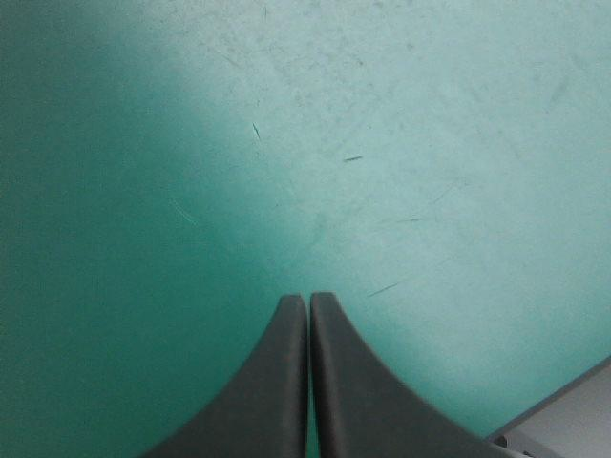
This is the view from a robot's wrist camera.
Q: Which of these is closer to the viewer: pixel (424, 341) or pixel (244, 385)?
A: Pixel (244, 385)
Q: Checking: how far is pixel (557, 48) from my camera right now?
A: 217 mm
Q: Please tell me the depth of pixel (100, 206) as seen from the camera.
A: 234 mm
